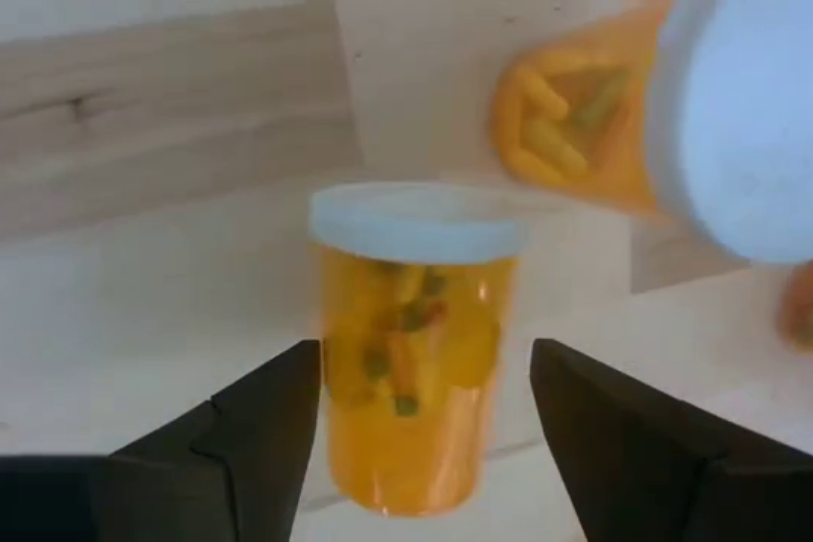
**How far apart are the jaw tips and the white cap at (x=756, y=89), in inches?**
approx. 2.9 inches

